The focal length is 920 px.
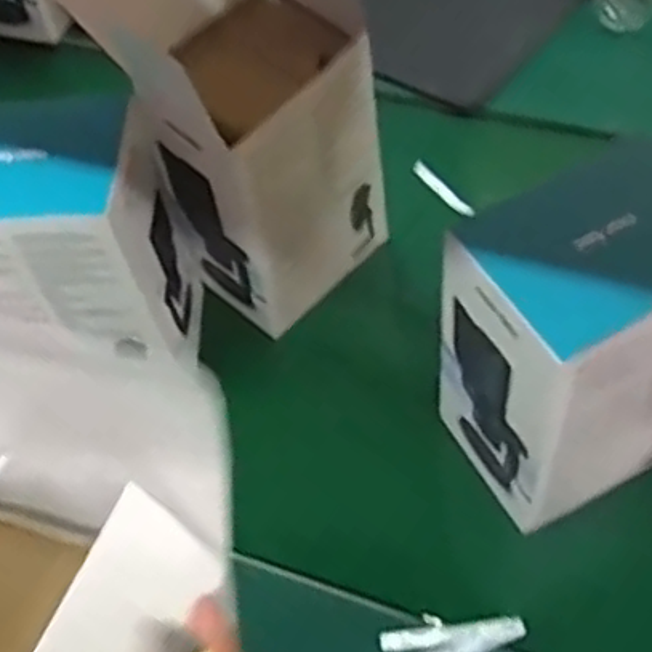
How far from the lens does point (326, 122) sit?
2.224 feet

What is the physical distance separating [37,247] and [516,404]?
0.331 m

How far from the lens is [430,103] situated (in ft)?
2.974

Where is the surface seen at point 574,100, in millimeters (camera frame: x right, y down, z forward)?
(256, -233, 952)

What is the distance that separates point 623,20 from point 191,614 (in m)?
0.791

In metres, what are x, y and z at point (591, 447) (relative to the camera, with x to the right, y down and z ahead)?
(0.177, 0.081, 0.618)

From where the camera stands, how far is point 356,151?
73.6cm

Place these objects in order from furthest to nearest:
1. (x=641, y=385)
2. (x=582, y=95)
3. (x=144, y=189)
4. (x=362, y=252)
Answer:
(x=582, y=95) → (x=362, y=252) → (x=144, y=189) → (x=641, y=385)

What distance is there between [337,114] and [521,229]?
0.198 m

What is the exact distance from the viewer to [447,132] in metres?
0.904

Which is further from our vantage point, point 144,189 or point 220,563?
point 144,189

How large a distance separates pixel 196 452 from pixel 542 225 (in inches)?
10.11

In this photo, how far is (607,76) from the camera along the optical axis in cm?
97.1

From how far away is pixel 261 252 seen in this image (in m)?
0.729

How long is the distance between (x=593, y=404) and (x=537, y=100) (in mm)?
475

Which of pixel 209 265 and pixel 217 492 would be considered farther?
pixel 209 265

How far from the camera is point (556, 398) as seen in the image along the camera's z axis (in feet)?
1.726

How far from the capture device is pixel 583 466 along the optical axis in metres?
0.640

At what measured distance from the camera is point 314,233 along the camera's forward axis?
761 mm

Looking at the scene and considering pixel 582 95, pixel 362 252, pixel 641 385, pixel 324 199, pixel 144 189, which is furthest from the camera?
pixel 582 95

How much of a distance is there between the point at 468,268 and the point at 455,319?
2.50 inches

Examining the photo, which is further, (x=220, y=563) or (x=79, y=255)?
(x=79, y=255)

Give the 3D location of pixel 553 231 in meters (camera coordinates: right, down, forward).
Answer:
(0.134, -0.056, 0.545)
